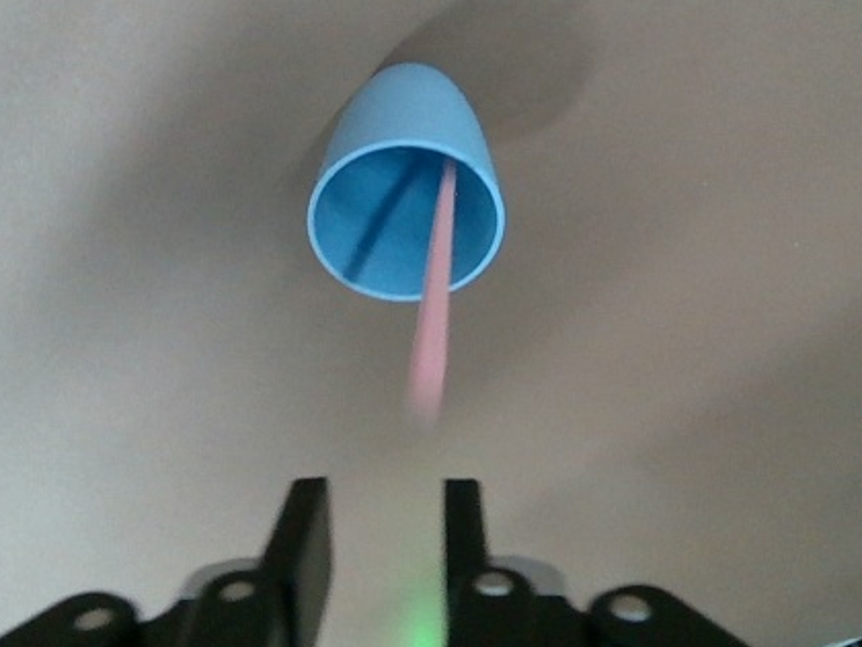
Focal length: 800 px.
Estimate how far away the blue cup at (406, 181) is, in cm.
31.2
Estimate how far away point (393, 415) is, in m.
0.52
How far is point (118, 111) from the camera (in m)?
0.39
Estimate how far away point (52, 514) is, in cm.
56.5
